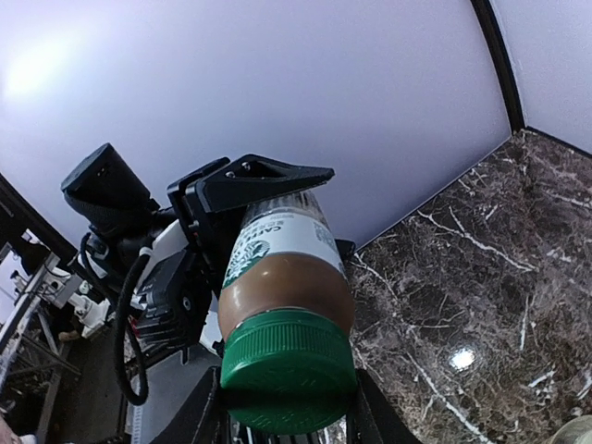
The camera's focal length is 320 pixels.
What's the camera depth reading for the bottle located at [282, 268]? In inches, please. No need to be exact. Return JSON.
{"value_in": 4}
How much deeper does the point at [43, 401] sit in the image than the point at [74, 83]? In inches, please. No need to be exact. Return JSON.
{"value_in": 66}
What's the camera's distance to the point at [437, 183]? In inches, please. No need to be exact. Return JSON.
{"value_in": 26}
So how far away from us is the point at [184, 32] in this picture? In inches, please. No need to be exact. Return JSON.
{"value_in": 17}
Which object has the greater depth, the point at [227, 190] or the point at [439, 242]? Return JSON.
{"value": "point at [439, 242]"}
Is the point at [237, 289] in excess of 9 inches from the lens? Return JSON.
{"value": false}
